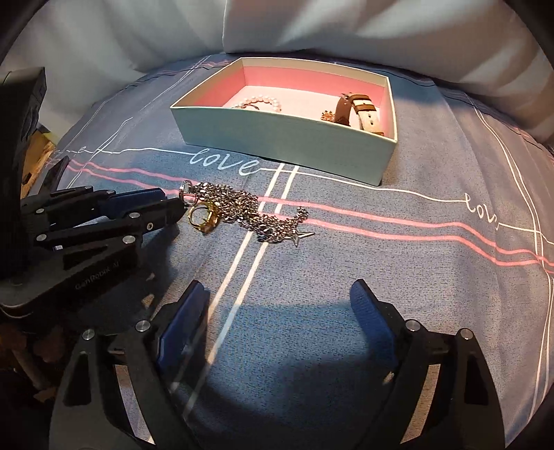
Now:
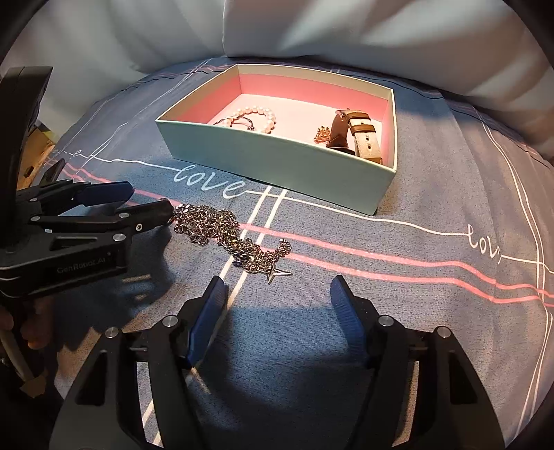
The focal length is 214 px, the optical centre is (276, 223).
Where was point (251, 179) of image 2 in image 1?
[264, 158]
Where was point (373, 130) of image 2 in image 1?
[374, 109]
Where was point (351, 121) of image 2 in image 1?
[355, 102]
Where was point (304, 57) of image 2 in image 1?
[302, 51]
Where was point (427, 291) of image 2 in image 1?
[434, 248]
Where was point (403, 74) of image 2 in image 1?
[396, 64]
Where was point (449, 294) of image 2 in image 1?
[455, 249]
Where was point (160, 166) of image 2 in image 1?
[174, 151]
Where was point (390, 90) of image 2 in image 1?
[386, 78]
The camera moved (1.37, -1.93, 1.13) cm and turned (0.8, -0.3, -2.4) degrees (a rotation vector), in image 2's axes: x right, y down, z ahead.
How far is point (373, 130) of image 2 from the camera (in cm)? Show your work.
In image 1: (374, 109)
Lens distortion: too large to triangulate
Depth: about 12.2 cm
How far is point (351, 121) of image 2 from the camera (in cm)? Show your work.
In image 1: (355, 102)
Lens distortion: too large to triangulate
Depth: about 12.5 cm
